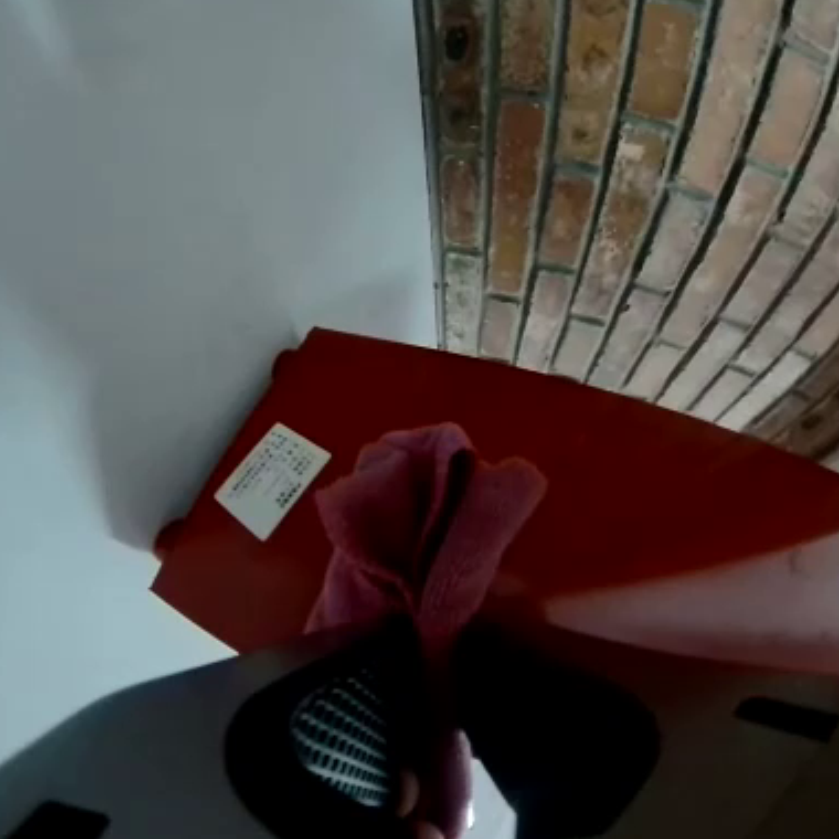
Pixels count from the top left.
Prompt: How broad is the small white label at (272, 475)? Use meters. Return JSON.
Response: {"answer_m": 0.050}

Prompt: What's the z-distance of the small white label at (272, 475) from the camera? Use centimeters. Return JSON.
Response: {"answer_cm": 15.0}

